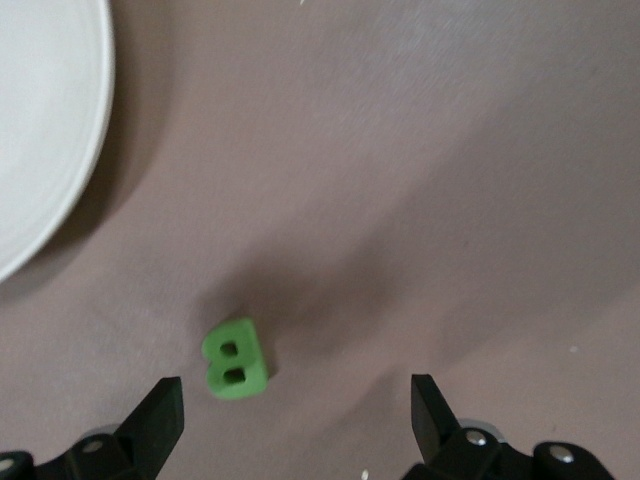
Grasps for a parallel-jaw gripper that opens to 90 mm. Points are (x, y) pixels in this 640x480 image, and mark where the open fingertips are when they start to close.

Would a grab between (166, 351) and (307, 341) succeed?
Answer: Yes

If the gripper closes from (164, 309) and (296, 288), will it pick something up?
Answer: No

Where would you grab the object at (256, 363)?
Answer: [[183, 361], [291, 351]]

